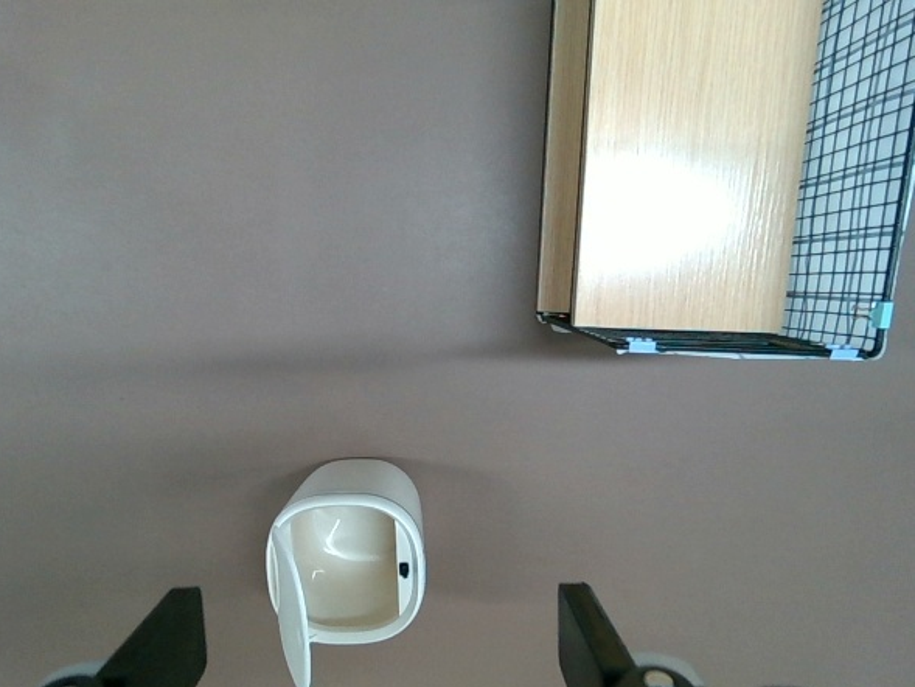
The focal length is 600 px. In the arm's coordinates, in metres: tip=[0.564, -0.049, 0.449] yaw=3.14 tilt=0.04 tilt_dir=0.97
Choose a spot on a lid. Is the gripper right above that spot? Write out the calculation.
Lid: at (291, 610)
Spot straight below the gripper: (426, 357)
Gap right in the picture ≈ -0.108 m
Gap up in the picture ≈ -0.180 m
Picture right, in the arm's axes = (cos(yaw), sin(yaw)) = (cos(3.14), sin(3.14)) = (-1.000, 0.002)
Picture up, in the arm's axes = (-sin(yaw), cos(yaw)) = (-0.002, -1.000)
Move = gap right × picture right + gap up × picture up = -0.108 × (-1.000, 0.002) + (-0.180) × (-0.002, -1.000) = (0.108, 0.180) m
Goal = tip + move = (0.564, -0.049) + (0.108, 0.180) = (0.672, 0.131) m
Distance to move = √(0.108² + 0.180²) = 0.210 m
Lined up (within 0.02 m)? 0.210 ≥ 0.02, so no
